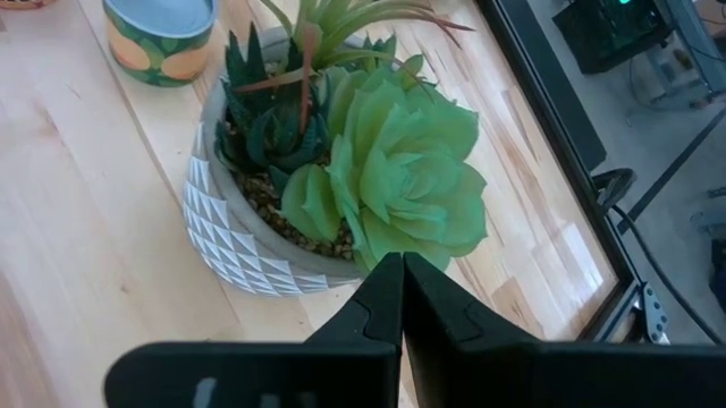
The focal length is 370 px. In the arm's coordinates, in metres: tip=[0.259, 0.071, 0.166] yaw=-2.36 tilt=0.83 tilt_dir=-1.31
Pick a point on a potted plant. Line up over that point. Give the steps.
Potted plant: pixel (334, 183)
Going straight down, the gripper lands at: (259, 307)
Gap right in the image ≈ -0.015 m (measured in the arm's xy plane; from this camera angle, the point appears right of the landing spot)
Gap up in the image ≈ 0.032 m
Image right, in the arm's axes = (cos(yaw), sin(yaw)) = (cos(-2.36), sin(-2.36)) = (-0.710, -0.704)
Image up, in the arm's axes = (-sin(yaw), cos(yaw)) = (0.704, -0.710)
Move = gap right * image right + gap up * image up = -0.015 * (-0.710, -0.704) + 0.032 * (0.704, -0.710) = (0.033, -0.012) m
Goal = tip + move = (0.259, 0.071) + (0.033, -0.012) = (0.292, 0.059) m
Length of the move = sqrt(0.033^2 + (-0.012)^2) = 0.035 m
Lined up before the move (within 0.02 m)? 0.035 >= 0.02, so no
